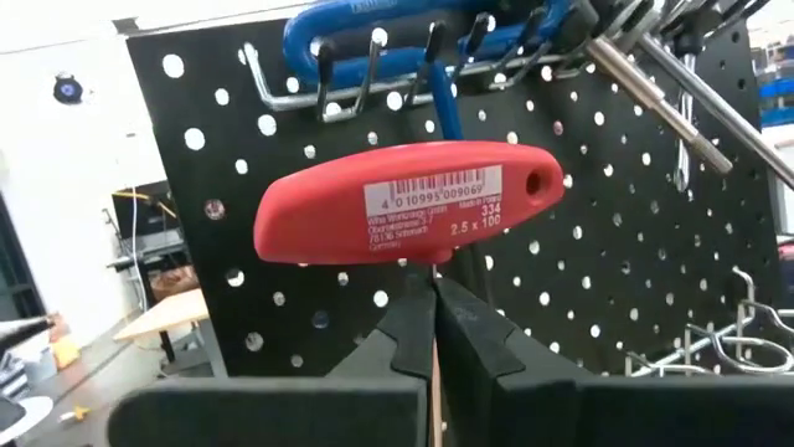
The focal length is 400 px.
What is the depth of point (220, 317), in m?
0.145
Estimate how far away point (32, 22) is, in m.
2.904
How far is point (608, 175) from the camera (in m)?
0.199
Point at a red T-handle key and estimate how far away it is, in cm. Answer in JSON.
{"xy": [410, 205], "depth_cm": 9.1}
